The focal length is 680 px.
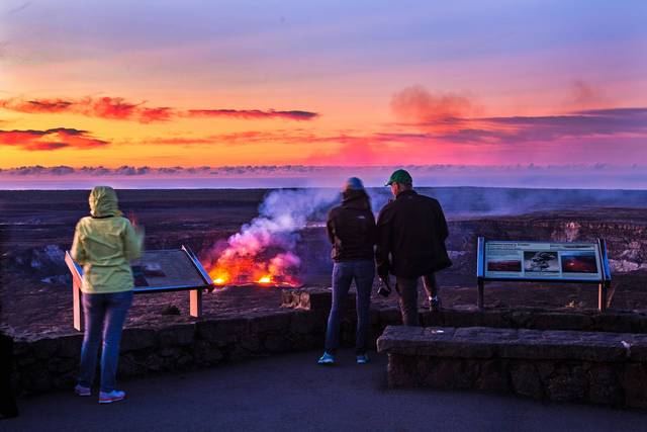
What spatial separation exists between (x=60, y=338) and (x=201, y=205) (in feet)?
221

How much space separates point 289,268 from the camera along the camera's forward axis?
2645 centimetres

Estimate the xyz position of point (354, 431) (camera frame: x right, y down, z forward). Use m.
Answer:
(0.24, 1.68, 5.31)

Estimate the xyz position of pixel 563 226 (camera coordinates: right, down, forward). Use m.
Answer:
(12.06, 0.51, 34.22)

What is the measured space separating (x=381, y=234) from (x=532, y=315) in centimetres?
225

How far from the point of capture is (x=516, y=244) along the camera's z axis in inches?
337

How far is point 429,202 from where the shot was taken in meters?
7.16

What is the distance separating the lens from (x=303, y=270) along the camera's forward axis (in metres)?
26.5

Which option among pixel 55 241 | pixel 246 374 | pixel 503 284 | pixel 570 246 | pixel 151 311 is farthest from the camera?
pixel 55 241

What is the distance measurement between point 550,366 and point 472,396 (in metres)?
0.74

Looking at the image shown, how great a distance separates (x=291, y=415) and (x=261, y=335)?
2268 mm

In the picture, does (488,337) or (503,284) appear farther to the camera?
(503,284)

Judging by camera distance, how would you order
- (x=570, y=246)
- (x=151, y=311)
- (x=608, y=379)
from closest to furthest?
(x=608, y=379)
(x=570, y=246)
(x=151, y=311)

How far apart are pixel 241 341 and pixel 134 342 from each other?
1.24m

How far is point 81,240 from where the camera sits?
5.93 m

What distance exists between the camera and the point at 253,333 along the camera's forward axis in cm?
786

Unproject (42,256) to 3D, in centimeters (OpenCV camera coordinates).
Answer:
(-1019, 147, 2475)

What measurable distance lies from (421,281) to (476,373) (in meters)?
16.8

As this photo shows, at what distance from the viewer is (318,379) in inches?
268

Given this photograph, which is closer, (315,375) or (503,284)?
(315,375)

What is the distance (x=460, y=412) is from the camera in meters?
5.71

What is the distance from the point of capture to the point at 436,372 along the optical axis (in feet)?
20.8

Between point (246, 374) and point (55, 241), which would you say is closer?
point (246, 374)
